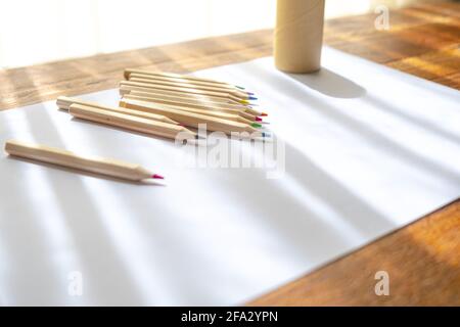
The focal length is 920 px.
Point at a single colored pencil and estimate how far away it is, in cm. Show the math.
Pixel: (79, 160)
Opposite edges: (5, 146), (161, 177)
Apparent size = √((161 − 5)² + (177 − 146)²) = 159 px
Physical size ≈ 8.6 cm
Depth = focal length × physical size ÷ apparent size = 920 × 8.6 ÷ 159 = 49.8 cm
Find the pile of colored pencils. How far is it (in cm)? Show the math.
Pixel: (175, 106)
Opposite edges: (58, 100), (265, 114)
Apparent size = √((265 − 58)² + (114 − 100)²) = 207 px
Physical size ≈ 12.6 cm
Depth = focal length × physical size ÷ apparent size = 920 × 12.6 ÷ 207 = 56.0 cm
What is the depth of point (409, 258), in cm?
44.0
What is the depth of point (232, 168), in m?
0.507
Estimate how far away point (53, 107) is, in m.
0.578
